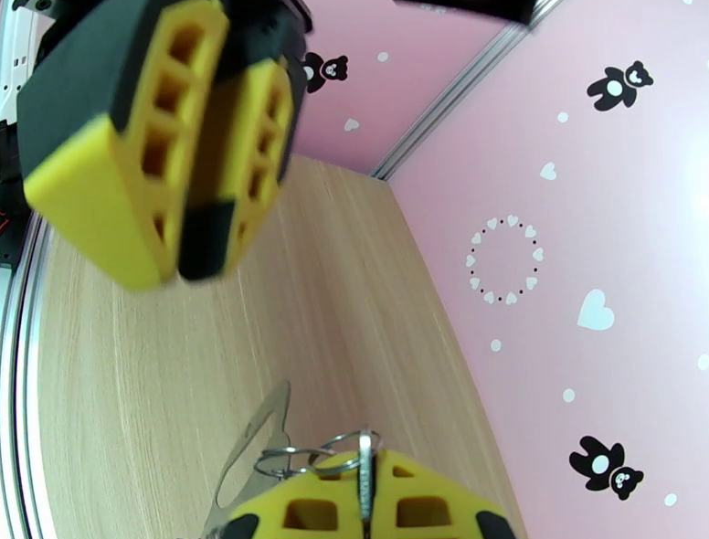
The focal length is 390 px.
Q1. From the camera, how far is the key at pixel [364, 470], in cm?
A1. 7.6 cm

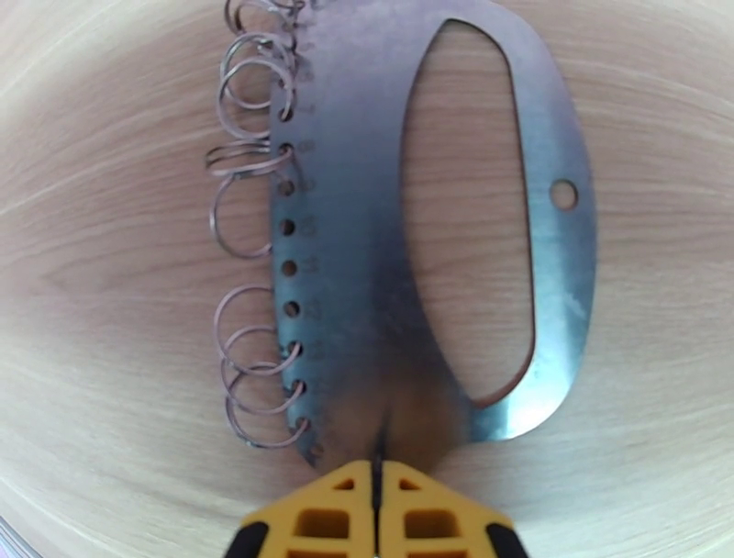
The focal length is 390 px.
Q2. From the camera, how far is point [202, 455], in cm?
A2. 10.6 cm

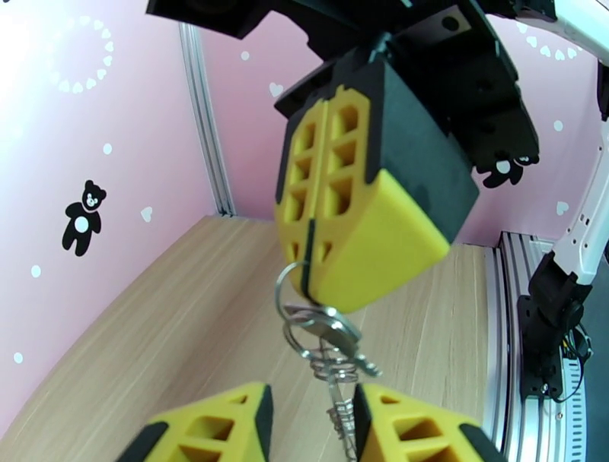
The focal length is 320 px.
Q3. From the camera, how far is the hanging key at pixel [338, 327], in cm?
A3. 8.4 cm

